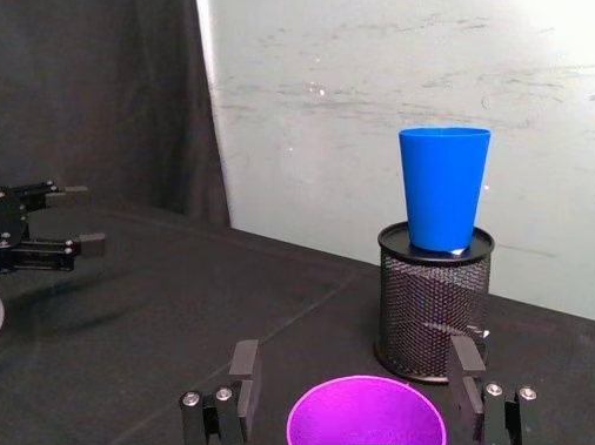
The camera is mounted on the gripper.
1. the depth at the spot at pixel (375, 182)?
834 millimetres
2. If I drew a straight line from the spot at pixel (351, 230) to the spot at pixel (474, 321), how long would it be?
582 millimetres
3. So how far away from us is the spot at pixel (94, 349) in this picture?
400 millimetres
4. For the spot at pixel (33, 399) and the spot at pixel (1, 83), which is farther from the camera?
the spot at pixel (1, 83)
5. the camera and the spot at pixel (351, 230) more than 2000 millimetres apart? (yes/no)
no
6. Camera distance of the spot at pixel (194, 331)?
419 millimetres
